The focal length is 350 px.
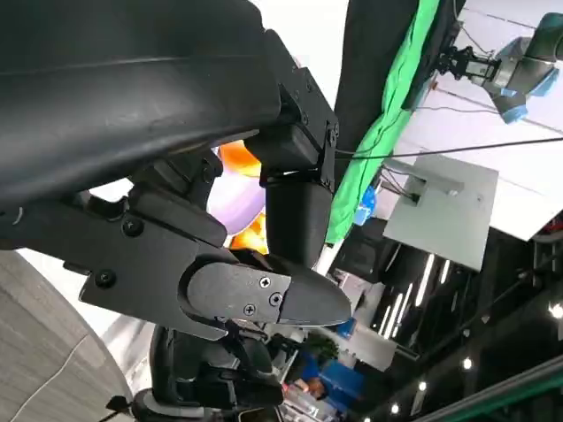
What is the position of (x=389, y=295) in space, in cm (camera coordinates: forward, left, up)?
(478.0, -148.2, -116.5)

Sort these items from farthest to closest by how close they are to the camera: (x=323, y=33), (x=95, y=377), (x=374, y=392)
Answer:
(x=374, y=392)
(x=95, y=377)
(x=323, y=33)

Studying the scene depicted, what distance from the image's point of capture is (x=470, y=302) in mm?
3588

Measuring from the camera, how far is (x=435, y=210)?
1218mm

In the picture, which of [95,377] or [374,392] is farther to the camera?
[374,392]

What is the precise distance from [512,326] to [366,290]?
2.282m

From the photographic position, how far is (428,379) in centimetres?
347.1

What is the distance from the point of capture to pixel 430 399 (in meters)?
3.493

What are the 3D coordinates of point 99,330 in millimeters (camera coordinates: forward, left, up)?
(279, 146, -96)

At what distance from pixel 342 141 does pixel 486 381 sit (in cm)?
304.1

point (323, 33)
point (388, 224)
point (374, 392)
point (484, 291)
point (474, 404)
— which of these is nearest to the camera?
point (323, 33)

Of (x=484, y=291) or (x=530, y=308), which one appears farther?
(x=484, y=291)

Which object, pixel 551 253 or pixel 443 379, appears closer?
pixel 551 253

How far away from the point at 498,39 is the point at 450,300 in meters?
3.456

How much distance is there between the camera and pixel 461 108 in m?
1.538

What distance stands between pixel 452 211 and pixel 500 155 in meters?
0.655

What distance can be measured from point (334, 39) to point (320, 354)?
12.883 feet

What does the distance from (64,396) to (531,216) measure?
229.3 cm

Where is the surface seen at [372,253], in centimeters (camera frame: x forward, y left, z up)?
(204.4, -53.3, -25.1)

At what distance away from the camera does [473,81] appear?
0.962 m

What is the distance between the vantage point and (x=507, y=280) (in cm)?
321.9

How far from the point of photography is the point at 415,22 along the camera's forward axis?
53.1 centimetres

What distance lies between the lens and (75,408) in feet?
4.815
